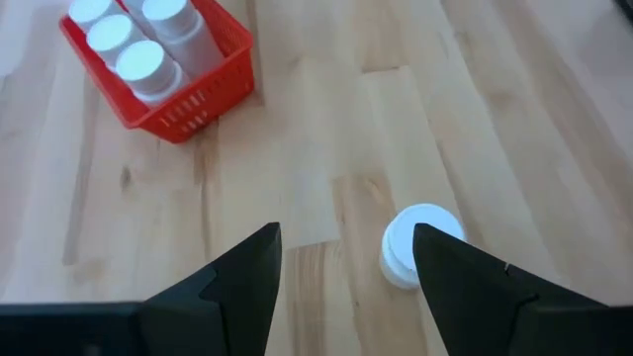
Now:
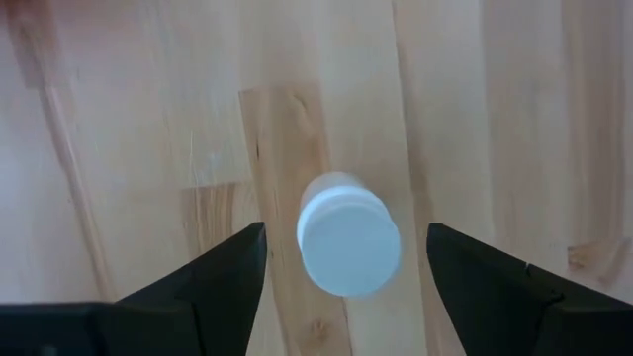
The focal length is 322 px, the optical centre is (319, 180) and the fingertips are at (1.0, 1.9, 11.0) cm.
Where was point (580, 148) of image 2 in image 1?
[610, 205]
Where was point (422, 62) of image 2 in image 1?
[458, 153]
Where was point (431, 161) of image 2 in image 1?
[482, 220]
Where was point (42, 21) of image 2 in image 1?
[213, 147]
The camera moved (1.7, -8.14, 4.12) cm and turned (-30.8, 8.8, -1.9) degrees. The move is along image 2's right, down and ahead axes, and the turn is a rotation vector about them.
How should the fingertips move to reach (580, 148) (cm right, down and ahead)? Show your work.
Same point in image 1: (610, 205)
Lens distortion: small
Corrected for the turn = (610, 205) rotated by (30.8, -8.8, 1.9) degrees = (554, 38)
Shift in y = 38 - 148 = -110 px
Pixels from centre = 38 - 180 = -142 px
Depth = (focal length * move down - pixels from centre * move ahead) / shift = (322 * (-8.14) - (-142) * 4.12) / (-110) = (-2621.08 - (-585.04)) / (-110) = -2036.04 / (-110) = 18.5 cm
Right of the camera: about 15.2 cm
Down from the camera: about -1.9 cm
From the fingertips = (right, down, depth) - fingertips = (15.2, -1.9, 18.5) - (1.0, 1.9, 11.0) = (14.2, -3.8, 7.5) cm
Between the fingers? no
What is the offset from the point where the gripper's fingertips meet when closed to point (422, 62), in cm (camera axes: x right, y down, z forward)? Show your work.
Same point in image 1: (458, 153)
Lens distortion: small
Corrected for the turn = (458, 153) rotated by (30.8, -8.8, 1.9) degrees = (428, -37)
Shift in y = -37 - 62 = -99 px
Pixels from centre = -37 - 180 = -217 px
Depth = (focal length * move down - pixels from centre * move ahead) / shift = (322 * (-8.14) - (-217) * 4.12) / (-99) = (-2621.08 - (-894.04)) / (-99) = -1727.04 / (-99) = 17.4 cm
Right of the camera = (x - centre x) * depth / focal length = (422 - 319) * 17.4 / 322 = 5.6 cm
Down from the camera = (y - centre y) * depth / focal length = (62 - 180) * 17.4 / 322 = -6.4 cm
From the fingertips = (right, down, depth) - fingertips = (5.6, -6.4, 17.4) - (1.0, 1.9, 11.0) = (4.6, -8.3, 6.4) cm
Between the fingers? no
